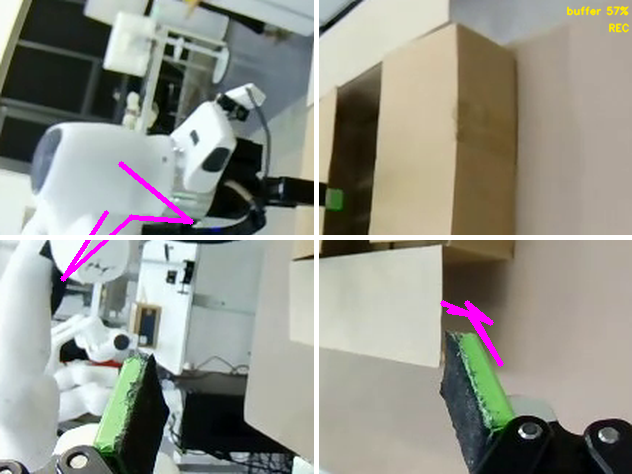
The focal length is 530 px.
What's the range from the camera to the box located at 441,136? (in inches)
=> Roughly 21.4 inches.
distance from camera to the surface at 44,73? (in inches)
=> 186.7 inches.
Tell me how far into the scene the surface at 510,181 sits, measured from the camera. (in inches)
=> About 22.3 inches from the camera.
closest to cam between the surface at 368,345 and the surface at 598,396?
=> The surface at 598,396 is closer to the camera.
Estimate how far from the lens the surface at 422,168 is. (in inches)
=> The depth is 22.1 inches.
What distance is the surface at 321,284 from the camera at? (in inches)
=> About 28.2 inches from the camera.
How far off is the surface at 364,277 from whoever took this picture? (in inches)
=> It's about 24.7 inches away.
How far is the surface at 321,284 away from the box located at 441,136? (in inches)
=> That's roughly 10.7 inches.
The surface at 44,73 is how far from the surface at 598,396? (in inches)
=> Somewhere around 218.8 inches.
